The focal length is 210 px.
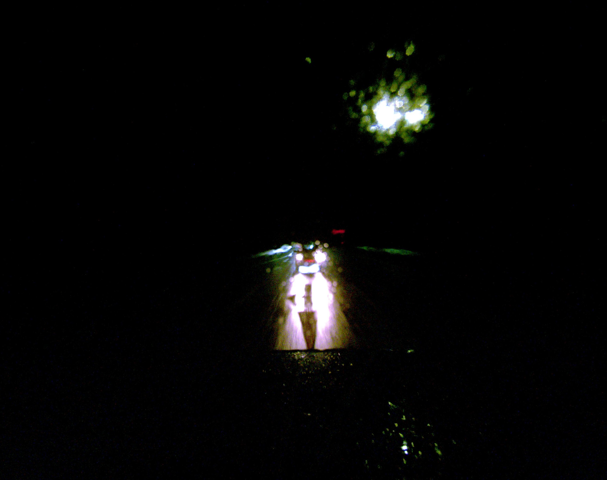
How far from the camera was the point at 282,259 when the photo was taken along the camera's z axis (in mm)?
19898

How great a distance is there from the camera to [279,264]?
52.5 ft

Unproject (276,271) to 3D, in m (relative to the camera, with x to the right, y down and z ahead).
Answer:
(-1.61, 1.66, 12.16)

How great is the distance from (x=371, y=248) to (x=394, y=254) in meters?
6.08

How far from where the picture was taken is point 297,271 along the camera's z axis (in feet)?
39.2

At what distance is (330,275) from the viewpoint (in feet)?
33.6

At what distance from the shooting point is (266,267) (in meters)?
14.2

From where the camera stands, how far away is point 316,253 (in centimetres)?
1320

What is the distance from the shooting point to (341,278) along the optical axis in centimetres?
933

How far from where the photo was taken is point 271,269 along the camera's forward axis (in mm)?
13150

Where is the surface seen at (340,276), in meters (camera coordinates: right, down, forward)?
(1.68, 1.57, 9.93)

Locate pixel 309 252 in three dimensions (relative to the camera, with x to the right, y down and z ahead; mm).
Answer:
(293, 549, 12228)

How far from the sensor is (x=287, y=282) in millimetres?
8976

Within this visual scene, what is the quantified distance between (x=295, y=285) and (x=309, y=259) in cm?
480
